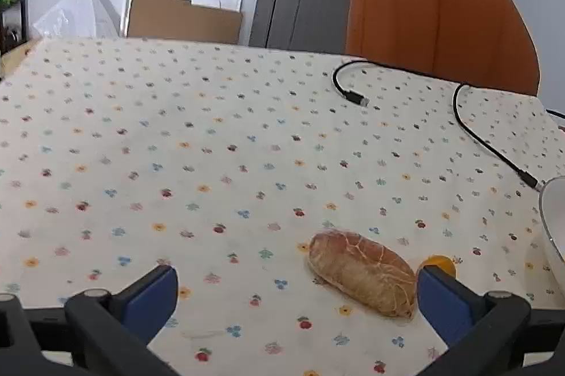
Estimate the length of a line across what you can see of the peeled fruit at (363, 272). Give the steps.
Real span ~ 3.6 cm
Edge pixels: (350, 297), (380, 243)
Apparent span = sqrt((380 - 350)**2 + (297 - 243)**2) = 62 px
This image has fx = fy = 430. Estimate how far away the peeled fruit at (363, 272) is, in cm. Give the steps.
Depth = focal length * real span / apparent span = 430 * 3.6 / 62 = 25.0 cm
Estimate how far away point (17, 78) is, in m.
0.345
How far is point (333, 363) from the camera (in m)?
0.199
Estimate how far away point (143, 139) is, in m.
0.313
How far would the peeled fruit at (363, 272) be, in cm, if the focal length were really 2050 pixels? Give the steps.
Depth = focal length * real span / apparent span = 2050 * 3.6 / 62 = 119.0 cm
